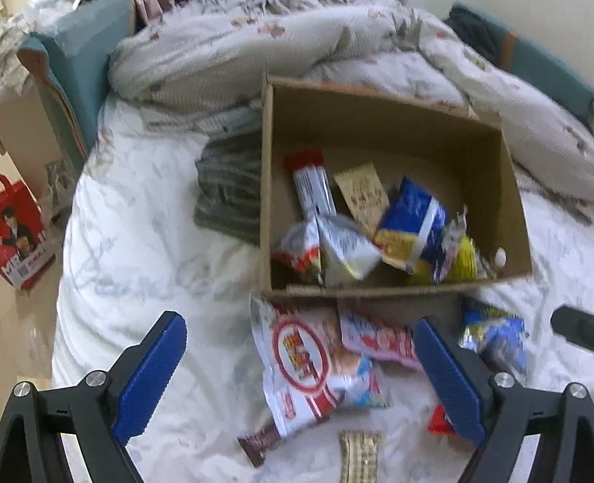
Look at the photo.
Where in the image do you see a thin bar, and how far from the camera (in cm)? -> x=358, y=472, 19.5 centimeters
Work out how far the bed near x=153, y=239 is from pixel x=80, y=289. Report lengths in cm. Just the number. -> 10.8
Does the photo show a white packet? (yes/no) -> Yes.
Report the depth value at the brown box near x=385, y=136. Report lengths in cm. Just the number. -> 32.2
